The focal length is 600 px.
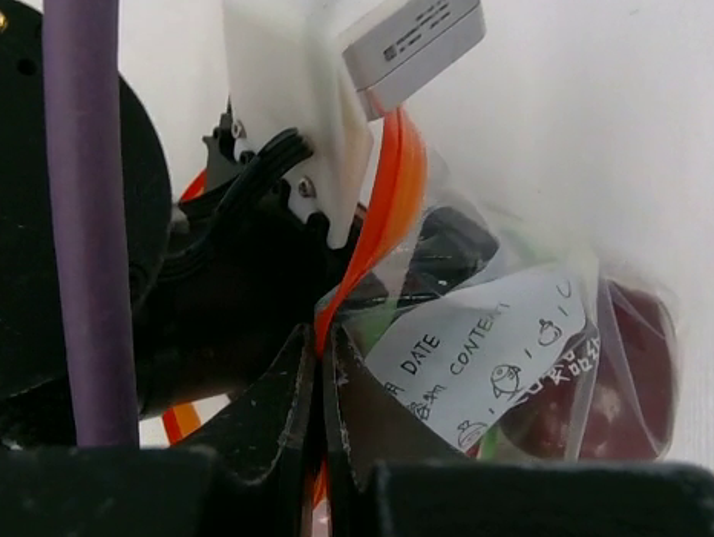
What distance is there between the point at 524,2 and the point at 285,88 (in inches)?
9.42

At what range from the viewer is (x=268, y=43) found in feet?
0.439

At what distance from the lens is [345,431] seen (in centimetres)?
8.4

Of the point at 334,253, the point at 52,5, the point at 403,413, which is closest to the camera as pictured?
the point at 52,5

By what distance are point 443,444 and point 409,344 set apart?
0.257 ft

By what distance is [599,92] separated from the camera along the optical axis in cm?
31.9

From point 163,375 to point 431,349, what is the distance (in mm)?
69

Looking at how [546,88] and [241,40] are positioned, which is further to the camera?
[546,88]

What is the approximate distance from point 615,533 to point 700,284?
0.316 metres

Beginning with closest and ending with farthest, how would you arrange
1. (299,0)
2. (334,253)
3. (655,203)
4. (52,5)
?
(52,5) < (299,0) < (334,253) < (655,203)

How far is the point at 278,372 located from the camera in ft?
0.355

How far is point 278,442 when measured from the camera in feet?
0.257

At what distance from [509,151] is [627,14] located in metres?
0.098

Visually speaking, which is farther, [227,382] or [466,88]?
[466,88]

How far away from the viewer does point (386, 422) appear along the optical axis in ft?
0.287

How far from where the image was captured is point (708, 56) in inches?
12.45

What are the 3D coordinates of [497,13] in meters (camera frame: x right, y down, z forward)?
(0.077, -0.140, 0.327)

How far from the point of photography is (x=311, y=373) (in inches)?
4.31

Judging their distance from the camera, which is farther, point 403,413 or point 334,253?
point 334,253

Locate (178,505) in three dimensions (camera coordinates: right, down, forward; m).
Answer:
(-0.010, 0.013, 0.032)

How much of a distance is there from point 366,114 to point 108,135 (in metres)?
0.073

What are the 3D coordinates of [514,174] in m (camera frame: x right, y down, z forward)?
(0.083, -0.050, 0.319)

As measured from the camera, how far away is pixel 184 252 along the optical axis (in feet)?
0.477
